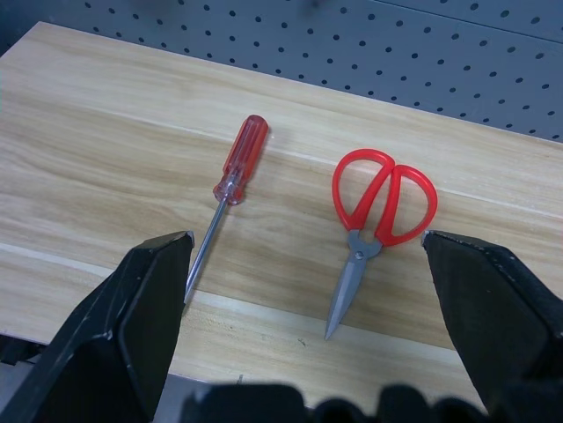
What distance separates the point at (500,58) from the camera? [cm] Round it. I'd estimate 29 centimetres.
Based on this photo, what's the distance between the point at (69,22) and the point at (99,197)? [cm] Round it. 24 centimetres
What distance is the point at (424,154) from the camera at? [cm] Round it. The camera is 33 centimetres from the point at (424,154).
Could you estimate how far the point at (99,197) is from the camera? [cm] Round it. Its depth is about 27 centimetres.
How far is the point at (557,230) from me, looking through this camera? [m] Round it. Approximately 0.29 metres.
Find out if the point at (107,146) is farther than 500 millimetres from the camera No.
